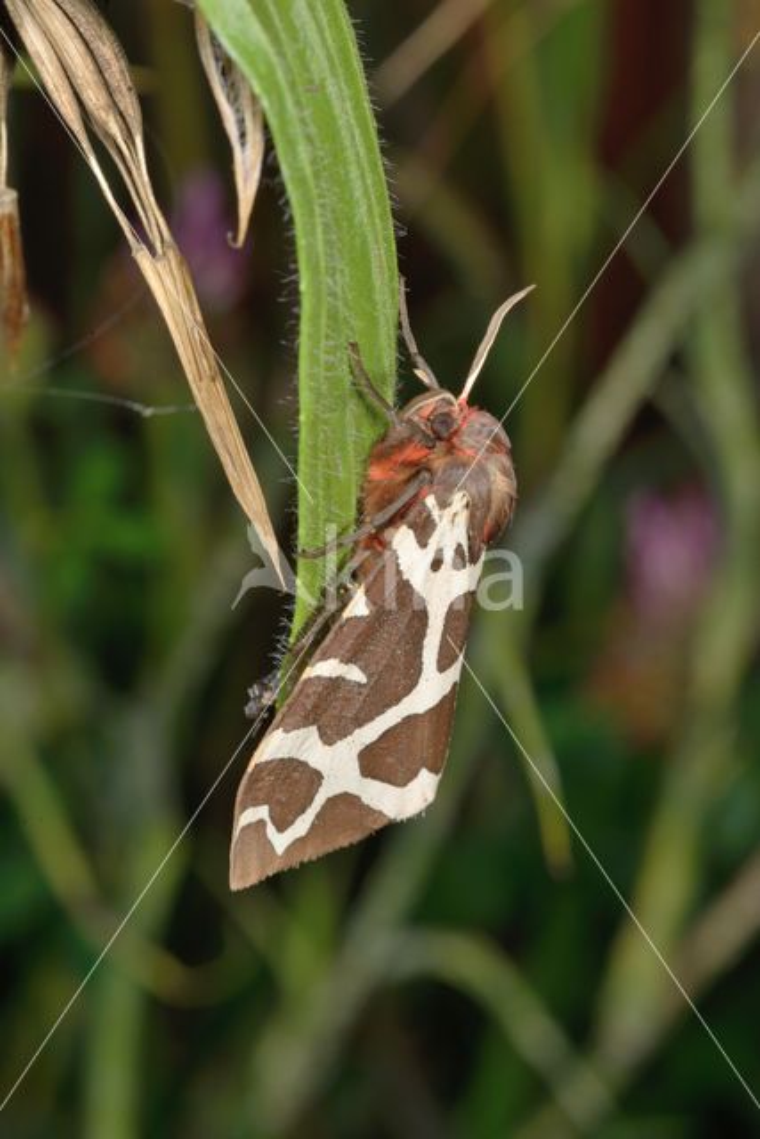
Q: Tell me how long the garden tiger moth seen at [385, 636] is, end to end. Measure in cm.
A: 3.9 cm.
